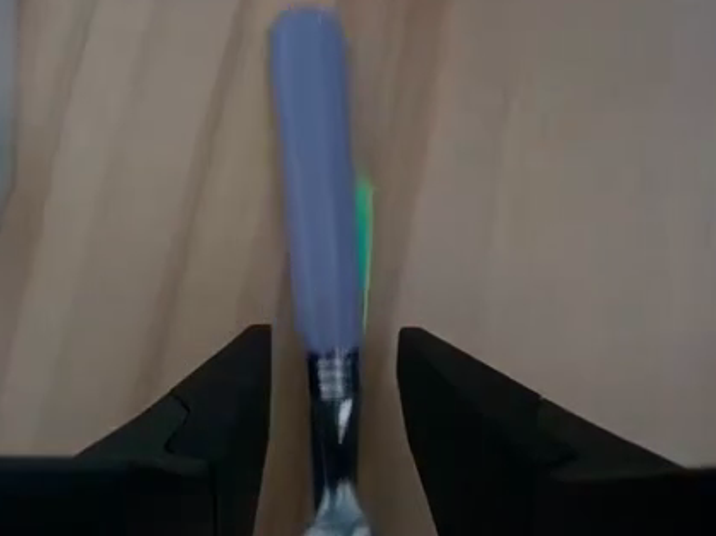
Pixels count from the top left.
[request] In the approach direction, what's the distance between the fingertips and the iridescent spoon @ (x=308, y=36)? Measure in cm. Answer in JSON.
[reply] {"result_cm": 3.9}
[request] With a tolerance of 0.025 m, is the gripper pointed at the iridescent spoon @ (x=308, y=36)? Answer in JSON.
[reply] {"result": false}
